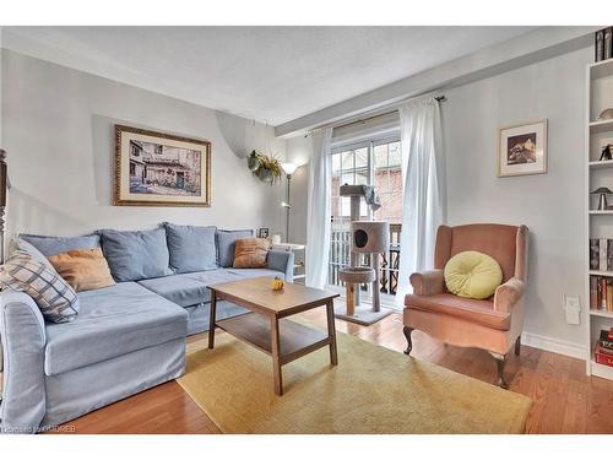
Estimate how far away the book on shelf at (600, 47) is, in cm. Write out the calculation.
Edge pixels: (599, 30), (599, 61)
Physical size ≈ 20.7 cm
Size in pixels = 61 - 30 = 31 px
Focal length ≈ 290 px
Distance from the camera = focal length * physical size / size in pixels = 290 * 20.7 / 31 = 193.6 cm
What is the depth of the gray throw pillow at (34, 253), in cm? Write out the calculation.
Edge pixels: (9, 253), (56, 272)
Physical size ≈ 37.2 cm
Size in pixels = sqrt((56 - 9)^2 + (272 - 253)^2) = 51 px
Distance from the camera = focal length * physical size / size in pixels = 290 * 37.2 / 51 = 211.5 cm
